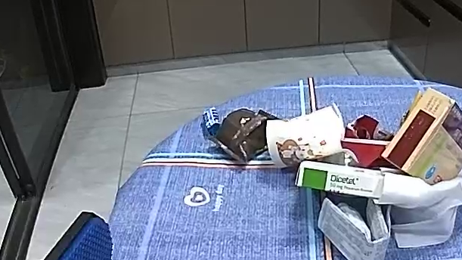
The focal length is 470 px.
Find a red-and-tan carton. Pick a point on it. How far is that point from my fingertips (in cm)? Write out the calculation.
Where the fingertips would meet: at (300, 210), depth ≈ 13.1 cm
Red-and-tan carton: at (433, 133), depth ≈ 38.2 cm
Forward = object depth − fingertip depth = 38.2 − 13.1 = 25.1 cm
Right of the fingertips ≈ 11.3 cm
Down from the fingertips ≈ 0.2 cm
Straight-line distance = √(forward² + right² + down²) = √(25.1² + 11.3² + 0.2²) = 27.5 cm
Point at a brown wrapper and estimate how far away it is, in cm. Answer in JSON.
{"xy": [242, 129], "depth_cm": 51.2}
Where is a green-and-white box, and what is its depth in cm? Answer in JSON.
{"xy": [339, 180], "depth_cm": 39.1}
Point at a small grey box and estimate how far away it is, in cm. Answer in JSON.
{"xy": [354, 234], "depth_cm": 37.0}
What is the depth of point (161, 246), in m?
0.395
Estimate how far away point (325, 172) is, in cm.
39.2
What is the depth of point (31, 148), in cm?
126.5
